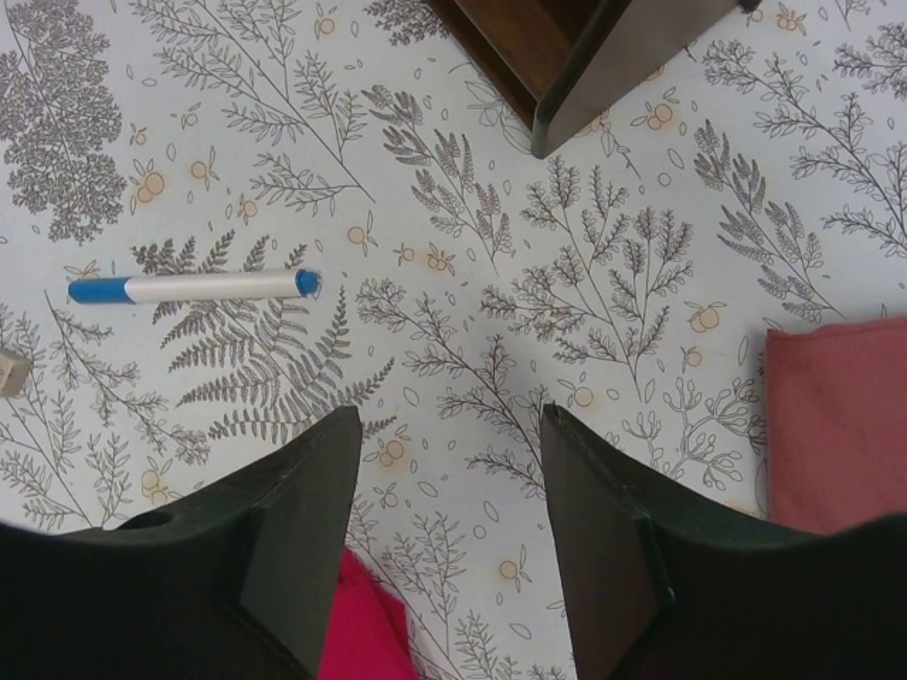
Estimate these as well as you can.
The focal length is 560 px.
Query: Do I correct left or right to get aligned with the red cloth at (x=836, y=378)? Answer in a sentence.
Result: The lateral correction needed for the red cloth at (x=836, y=378) is to the right.
Query: Looking down the gripper's axis, how far ahead of the tips is the small eraser at (x=14, y=367)? Answer in a sentence.
Result: The along-axis distance from the fingertips to the small eraser at (x=14, y=367) works out to 0.085 m.
Query: How far in front of the tool tip does the red cloth at (x=836, y=378) sit along the tool axis, ignoring sideways offset? Answer in a sentence.
Result: The red cloth at (x=836, y=378) lies ahead of the gripper tips, along the gripper axis, by 0.056 m.
Query: Operator check: the small eraser at (x=14, y=367) left or right of TCP? Answer in a sentence.
Result: To bring the tool in line with the small eraser at (x=14, y=367), nudge it left.
